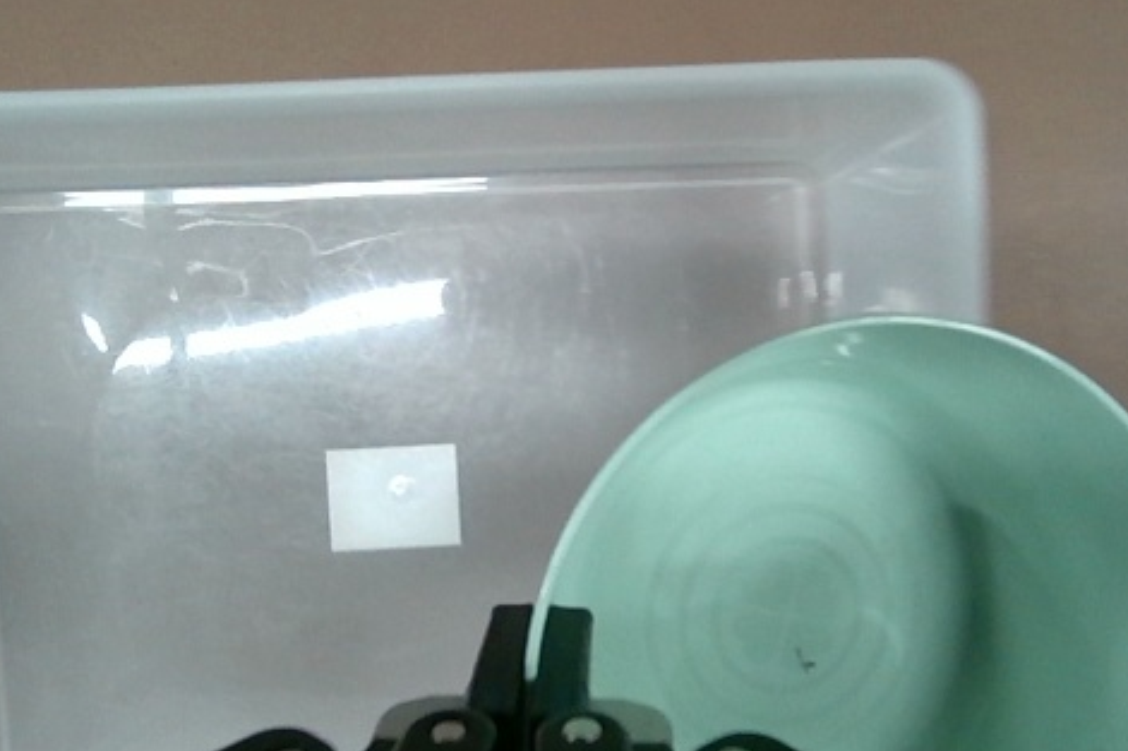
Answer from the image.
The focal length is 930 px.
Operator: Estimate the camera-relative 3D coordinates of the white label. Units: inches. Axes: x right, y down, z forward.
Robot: (-2.7, 2.0, 12.6)
